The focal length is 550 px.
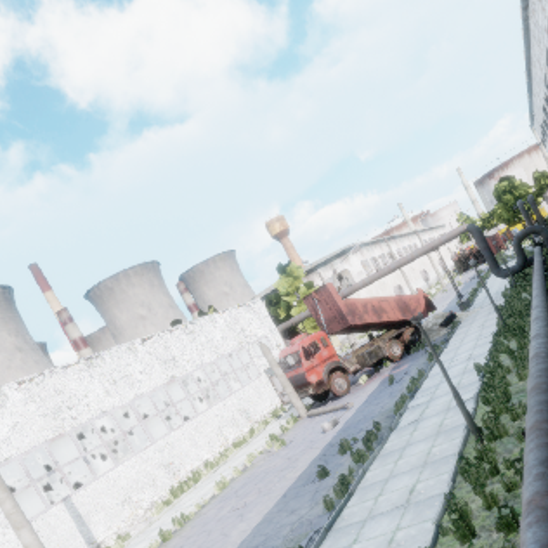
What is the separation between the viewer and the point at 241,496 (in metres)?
19.3

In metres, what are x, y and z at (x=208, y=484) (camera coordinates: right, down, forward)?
(-2.95, 9.84, 24.91)

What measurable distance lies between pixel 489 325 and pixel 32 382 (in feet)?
70.0

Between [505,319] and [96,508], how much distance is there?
64.3ft

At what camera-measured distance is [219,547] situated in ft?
48.9

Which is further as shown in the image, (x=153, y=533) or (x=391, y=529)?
(x=153, y=533)

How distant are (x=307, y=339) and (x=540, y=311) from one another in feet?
47.4

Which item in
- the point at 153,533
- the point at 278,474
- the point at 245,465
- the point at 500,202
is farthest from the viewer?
the point at 500,202

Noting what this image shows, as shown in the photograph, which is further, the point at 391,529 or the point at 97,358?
the point at 97,358

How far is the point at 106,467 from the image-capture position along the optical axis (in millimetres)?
34424

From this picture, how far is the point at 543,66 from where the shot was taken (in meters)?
25.9

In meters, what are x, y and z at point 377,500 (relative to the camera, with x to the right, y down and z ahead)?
(2.39, 5.26, 12.00)

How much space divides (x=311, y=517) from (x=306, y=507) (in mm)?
1041

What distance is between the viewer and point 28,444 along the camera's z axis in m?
22.8

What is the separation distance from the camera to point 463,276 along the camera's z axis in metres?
76.5

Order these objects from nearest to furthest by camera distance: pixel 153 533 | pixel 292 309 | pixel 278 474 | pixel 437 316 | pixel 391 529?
1. pixel 391 529
2. pixel 278 474
3. pixel 153 533
4. pixel 437 316
5. pixel 292 309

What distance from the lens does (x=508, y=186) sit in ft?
234

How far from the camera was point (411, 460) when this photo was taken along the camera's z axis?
43.9ft

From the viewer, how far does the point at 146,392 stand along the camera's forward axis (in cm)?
2927

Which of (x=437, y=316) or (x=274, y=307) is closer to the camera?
(x=437, y=316)

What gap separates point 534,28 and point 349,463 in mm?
18925

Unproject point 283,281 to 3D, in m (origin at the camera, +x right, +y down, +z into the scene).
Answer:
(1.03, 1.03, 48.14)

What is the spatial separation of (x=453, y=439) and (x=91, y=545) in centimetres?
1660
